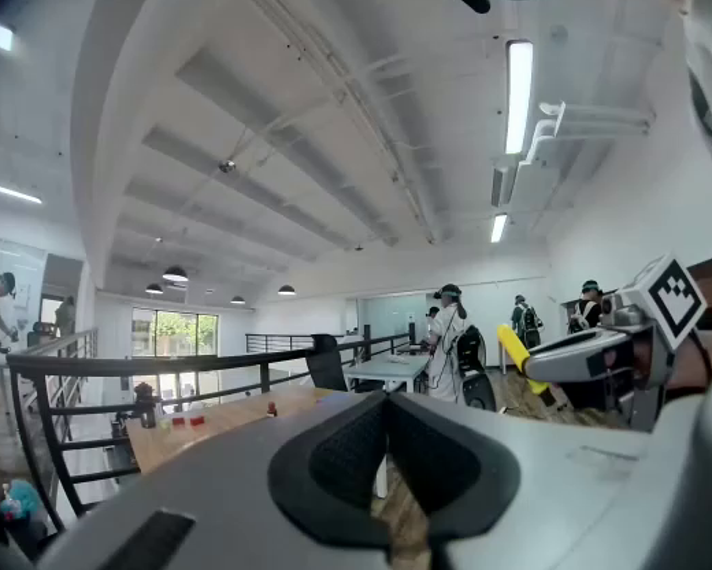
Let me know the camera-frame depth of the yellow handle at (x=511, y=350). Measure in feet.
0.6 ft
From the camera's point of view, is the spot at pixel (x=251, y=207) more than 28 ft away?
no
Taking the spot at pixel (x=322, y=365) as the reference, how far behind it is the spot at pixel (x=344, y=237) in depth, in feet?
13.7 ft
